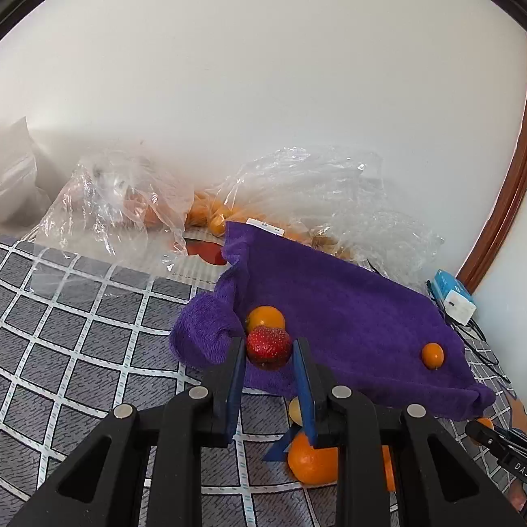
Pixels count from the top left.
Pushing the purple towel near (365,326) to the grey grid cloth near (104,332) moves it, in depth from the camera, closer
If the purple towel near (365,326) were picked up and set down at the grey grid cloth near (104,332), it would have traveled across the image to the left.
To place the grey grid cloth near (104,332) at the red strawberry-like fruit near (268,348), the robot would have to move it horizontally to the right in the image.
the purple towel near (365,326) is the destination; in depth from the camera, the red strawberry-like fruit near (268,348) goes farther
